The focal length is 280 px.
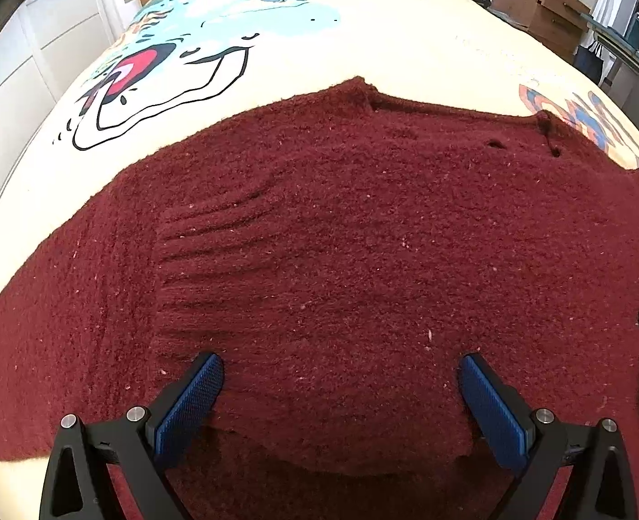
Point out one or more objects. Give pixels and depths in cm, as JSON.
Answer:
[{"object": "yellow printed bedspread", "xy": [427, 43], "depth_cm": 24.2}, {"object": "dark red knitted sweater", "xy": [336, 249], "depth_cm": 11.4}]

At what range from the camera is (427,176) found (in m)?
0.119

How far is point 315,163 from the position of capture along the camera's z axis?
0.123 meters

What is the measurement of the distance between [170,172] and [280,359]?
11.6cm

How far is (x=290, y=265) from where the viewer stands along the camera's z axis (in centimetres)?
11.4

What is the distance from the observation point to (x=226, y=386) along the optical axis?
10.2 centimetres

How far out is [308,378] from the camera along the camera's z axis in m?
0.100

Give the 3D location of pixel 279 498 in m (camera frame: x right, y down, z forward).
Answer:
(-0.019, 0.100, 0.085)

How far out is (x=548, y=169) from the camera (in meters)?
0.118

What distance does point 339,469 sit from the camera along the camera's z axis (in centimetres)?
8.7

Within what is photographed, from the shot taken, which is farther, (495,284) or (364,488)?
(495,284)

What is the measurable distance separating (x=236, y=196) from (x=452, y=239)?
0.099 metres

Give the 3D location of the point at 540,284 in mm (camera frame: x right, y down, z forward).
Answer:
(106, 11, 102)

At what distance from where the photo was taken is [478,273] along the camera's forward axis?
0.107 m

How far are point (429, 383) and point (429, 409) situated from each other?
1.1 cm

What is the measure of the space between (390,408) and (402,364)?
1.8 cm
